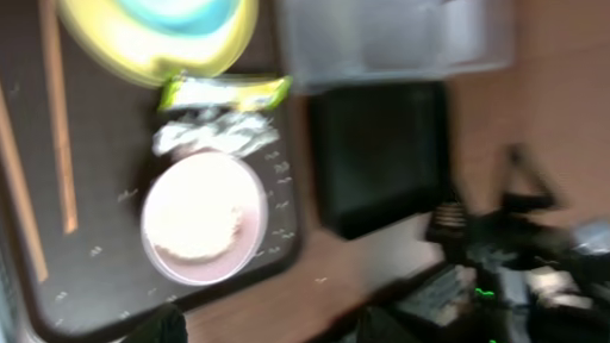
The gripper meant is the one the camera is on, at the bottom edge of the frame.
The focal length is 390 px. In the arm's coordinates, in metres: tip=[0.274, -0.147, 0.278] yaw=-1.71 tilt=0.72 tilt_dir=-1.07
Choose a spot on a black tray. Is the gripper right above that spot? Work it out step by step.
Black tray: at (104, 286)
Where the gripper would land: (71, 214)
Gap right in the picture ≈ 0.026 m
Gap up in the picture ≈ -0.067 m
Picture right, in the arm's axes = (cos(yaw), sin(yaw)) = (cos(-1.71), sin(-1.71)) = (-0.139, -0.990)
Picture up, in the arm's axes = (-sin(yaw), cos(yaw)) = (0.990, -0.139)
Move = gap right × picture right + gap up × picture up = 0.026 × (-0.139, -0.990) + (-0.067) × (0.990, -0.139) = (-0.070, -0.016) m
Target = tip + move = (0.274, -0.147) + (-0.070, -0.016) = (0.204, -0.163) m
Length of the move = √((-0.070)² + (-0.016)²) = 0.072 m
Lined up (within 0.02 m)? 0.072 ≥ 0.02, so no
